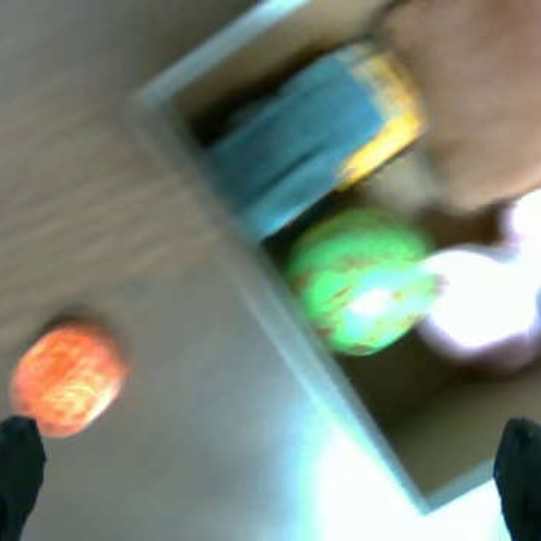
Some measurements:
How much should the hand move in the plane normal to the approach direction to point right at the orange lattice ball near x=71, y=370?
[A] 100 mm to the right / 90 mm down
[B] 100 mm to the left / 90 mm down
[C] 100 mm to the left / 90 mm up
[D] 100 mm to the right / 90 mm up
B
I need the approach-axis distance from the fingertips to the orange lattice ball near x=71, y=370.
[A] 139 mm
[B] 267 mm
A
